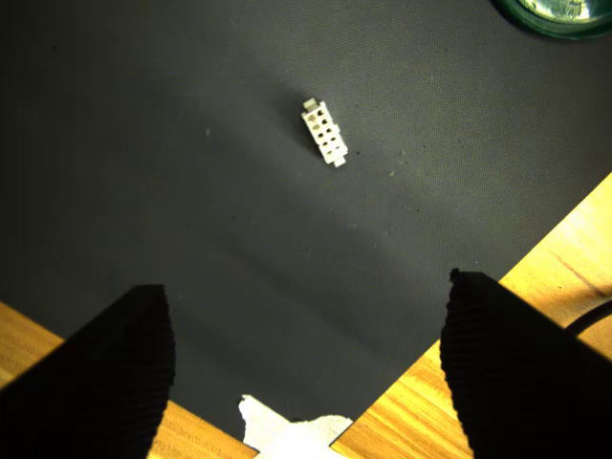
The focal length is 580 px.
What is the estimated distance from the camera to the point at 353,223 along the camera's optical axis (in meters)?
0.249

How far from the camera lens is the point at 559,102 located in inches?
9.05

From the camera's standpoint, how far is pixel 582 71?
225 millimetres

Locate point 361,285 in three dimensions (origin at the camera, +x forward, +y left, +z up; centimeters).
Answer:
(26.0, -2.5, -2.5)

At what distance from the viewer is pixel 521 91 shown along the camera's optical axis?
22.9cm

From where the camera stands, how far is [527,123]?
0.765 feet

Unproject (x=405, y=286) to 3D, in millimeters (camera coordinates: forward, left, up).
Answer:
(260, -44, -26)

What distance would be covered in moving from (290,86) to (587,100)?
11.6cm

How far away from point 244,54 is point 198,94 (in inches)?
0.94

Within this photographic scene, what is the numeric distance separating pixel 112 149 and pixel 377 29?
116 millimetres

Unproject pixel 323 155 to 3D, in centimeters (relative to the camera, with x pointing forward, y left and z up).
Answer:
(23.5, -0.7, 3.0)

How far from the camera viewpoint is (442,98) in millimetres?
230

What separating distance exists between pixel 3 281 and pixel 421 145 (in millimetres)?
192

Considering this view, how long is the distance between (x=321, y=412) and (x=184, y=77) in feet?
0.547

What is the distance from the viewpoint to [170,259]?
256 mm

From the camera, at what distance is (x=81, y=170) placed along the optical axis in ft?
0.794

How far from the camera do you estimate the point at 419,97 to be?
0.754ft

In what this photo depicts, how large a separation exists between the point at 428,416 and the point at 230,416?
3.77 inches
